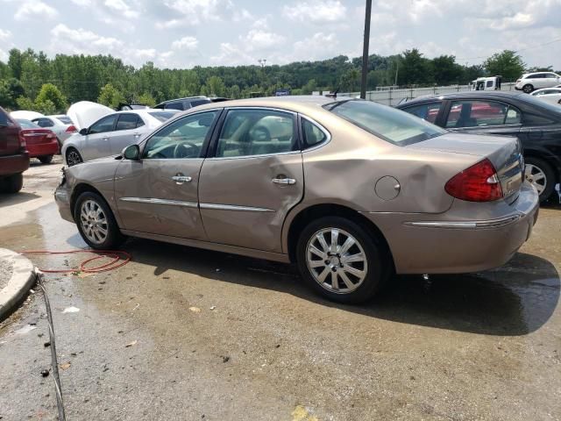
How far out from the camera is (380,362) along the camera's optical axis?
9.50ft

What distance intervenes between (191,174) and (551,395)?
3.18 metres

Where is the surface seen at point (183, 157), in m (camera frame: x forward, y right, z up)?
(4.43, -0.92, 0.50)

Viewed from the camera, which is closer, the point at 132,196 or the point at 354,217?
the point at 354,217

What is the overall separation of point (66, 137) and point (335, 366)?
652 inches

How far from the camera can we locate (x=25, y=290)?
4227 millimetres

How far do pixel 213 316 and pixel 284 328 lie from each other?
619 mm

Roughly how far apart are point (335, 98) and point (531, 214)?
6.27ft

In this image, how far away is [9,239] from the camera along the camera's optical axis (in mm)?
6223

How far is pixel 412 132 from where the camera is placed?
12.7 feet

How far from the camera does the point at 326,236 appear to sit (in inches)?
142

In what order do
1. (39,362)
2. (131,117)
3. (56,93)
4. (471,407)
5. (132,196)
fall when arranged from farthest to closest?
(56,93) → (131,117) → (132,196) → (39,362) → (471,407)

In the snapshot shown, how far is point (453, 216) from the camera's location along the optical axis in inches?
122

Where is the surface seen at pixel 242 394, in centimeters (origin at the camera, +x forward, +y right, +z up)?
(266, -22, -105)

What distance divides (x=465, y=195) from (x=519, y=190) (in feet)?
2.62

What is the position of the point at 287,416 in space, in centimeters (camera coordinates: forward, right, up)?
(246, 3, -109)

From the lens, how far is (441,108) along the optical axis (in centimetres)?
679

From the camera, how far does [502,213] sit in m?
3.14

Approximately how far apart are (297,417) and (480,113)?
18.0 feet

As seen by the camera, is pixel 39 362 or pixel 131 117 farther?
pixel 131 117

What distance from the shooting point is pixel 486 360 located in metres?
2.85

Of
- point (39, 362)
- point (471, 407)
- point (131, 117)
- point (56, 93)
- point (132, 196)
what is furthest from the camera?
point (56, 93)

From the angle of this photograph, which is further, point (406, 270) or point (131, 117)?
point (131, 117)
